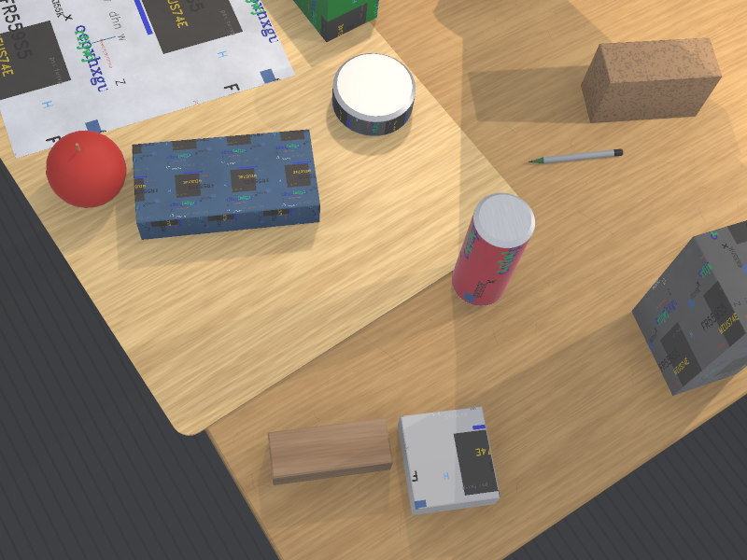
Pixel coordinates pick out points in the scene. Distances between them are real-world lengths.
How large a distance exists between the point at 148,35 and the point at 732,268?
2.093ft

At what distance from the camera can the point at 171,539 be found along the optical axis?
158.1 cm

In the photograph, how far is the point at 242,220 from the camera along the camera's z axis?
36.16 inches

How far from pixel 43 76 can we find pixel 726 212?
28.41 inches

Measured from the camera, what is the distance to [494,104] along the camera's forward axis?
102.4cm

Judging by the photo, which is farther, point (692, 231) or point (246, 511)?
point (246, 511)

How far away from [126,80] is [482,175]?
1.256ft

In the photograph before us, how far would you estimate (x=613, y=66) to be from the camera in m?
0.964

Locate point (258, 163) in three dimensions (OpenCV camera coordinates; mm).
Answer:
(-112, -113, 927)

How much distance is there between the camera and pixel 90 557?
1561 millimetres

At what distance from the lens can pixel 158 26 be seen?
40.54 inches

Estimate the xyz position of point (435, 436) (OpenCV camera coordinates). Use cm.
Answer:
(5.4, 13.7, 83.8)

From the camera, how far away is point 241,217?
2.990ft

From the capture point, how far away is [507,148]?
1001mm

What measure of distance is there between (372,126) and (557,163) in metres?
0.199

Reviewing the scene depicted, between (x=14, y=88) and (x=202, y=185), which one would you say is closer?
(x=202, y=185)
